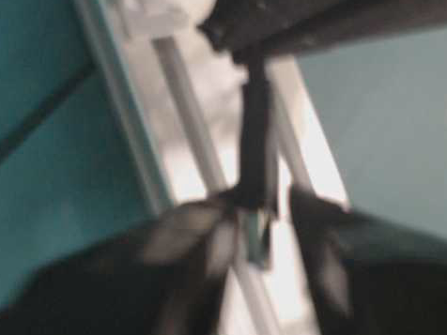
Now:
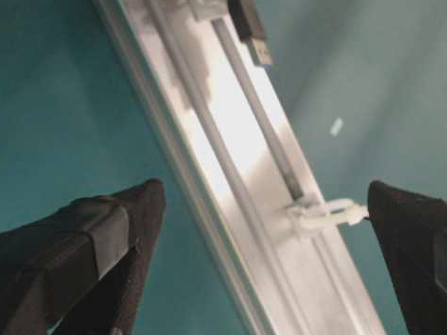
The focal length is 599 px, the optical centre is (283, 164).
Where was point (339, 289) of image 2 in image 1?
out of view
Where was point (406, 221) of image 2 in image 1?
on the gripper
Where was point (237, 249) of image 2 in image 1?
out of view
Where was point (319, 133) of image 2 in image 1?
out of view
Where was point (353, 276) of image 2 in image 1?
out of view
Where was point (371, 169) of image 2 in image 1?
out of view
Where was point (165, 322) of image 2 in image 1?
out of view
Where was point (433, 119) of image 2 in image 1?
out of view
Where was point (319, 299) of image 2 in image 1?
out of view
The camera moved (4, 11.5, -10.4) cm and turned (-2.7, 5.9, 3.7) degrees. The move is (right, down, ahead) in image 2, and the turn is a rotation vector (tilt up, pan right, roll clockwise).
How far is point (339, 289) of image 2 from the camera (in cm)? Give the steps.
In image 1: out of view, so can't triangulate
Estimated depth ~ 30.6 cm
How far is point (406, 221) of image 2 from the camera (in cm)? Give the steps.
In image 1: it moves with the camera, so can't triangulate
Estimated depth ~ 13.1 cm
